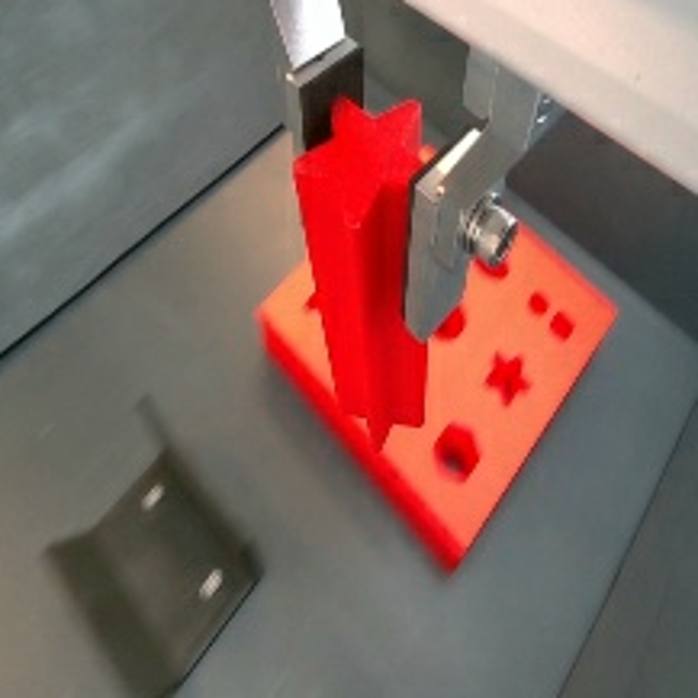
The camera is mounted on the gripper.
Prompt: I want to know how far the spot at pixel 220,480 is from the camera. Give it in inches. Number only.
Response: 17.0

Prompt: Tell me the distance from the viewpoint to the thick red board seen at 484,390. Give it in inches. Number only.
Response: 16.4

Prompt: Is the gap between the camera and the spot at pixel 564,686 smaller than 7 inches?
Response: Nope

Prompt: Is the spot at pixel 104,246 out past 13 inches from the camera?
Response: Yep

Prompt: Any idea how far the thick red board seen at 484,390 is from the spot at pixel 104,246? Give it in inches. Number only.
Response: 15.3

Prompt: depth of the spot at pixel 101,300
Give it in inches. Number only.
Response: 19.8

